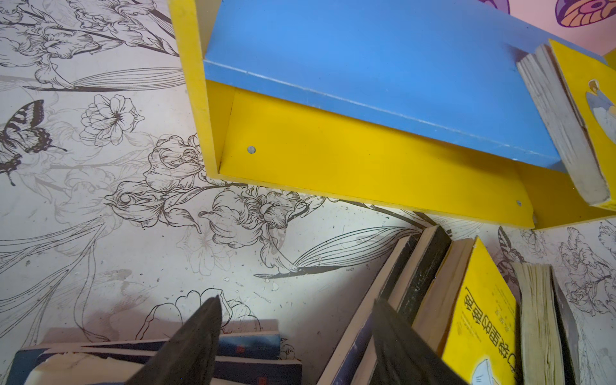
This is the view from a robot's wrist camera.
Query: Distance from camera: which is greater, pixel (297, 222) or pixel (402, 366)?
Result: That would be pixel (297, 222).
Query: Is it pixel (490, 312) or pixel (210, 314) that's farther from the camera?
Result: It's pixel (490, 312).
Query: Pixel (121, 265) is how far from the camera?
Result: The depth is 19.3 cm.
